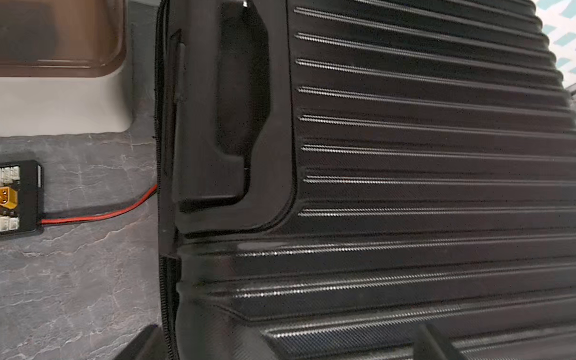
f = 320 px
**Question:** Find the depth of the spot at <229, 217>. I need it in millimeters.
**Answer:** 178 millimeters.

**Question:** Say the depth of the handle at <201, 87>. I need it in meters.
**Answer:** 0.195 meters.

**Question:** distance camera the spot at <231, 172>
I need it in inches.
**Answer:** 7.3 inches.

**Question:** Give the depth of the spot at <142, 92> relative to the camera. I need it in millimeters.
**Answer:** 376 millimeters.

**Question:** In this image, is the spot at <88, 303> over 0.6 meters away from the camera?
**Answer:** No.

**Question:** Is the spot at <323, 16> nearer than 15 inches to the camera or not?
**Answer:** Yes.

